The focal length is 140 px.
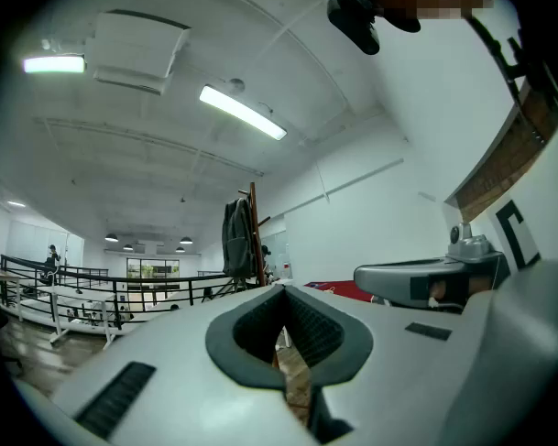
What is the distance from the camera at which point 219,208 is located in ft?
16.82

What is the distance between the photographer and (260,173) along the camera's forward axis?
11.166ft

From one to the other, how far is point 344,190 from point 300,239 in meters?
1.15

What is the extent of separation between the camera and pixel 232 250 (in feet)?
2.14

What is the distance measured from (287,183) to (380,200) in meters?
1.81

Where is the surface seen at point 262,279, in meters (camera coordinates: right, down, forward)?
(-0.094, 0.323, 0.758)

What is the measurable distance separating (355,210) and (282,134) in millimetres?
1507

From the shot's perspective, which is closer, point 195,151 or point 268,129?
point 268,129

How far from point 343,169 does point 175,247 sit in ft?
22.47

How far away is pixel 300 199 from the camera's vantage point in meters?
2.57

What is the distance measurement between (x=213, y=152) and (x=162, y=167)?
1337mm

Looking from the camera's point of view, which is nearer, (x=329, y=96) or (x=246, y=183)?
(x=329, y=96)

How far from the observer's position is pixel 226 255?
67.4 centimetres

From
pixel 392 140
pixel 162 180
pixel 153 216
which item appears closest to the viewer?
pixel 392 140

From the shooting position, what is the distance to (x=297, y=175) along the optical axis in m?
2.66

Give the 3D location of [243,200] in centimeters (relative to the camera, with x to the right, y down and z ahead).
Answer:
(-20.7, -13.2, 78.5)

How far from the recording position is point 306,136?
2239mm

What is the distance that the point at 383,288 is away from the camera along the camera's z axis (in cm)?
10.3

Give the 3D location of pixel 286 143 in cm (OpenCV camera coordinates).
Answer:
(14.1, -160.0, 254.6)

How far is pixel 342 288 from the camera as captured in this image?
1.52 metres

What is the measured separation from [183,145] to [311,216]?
276.8 centimetres

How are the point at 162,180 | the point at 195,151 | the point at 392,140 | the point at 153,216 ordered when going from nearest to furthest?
the point at 392,140 → the point at 195,151 → the point at 162,180 → the point at 153,216

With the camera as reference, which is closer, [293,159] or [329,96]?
[329,96]
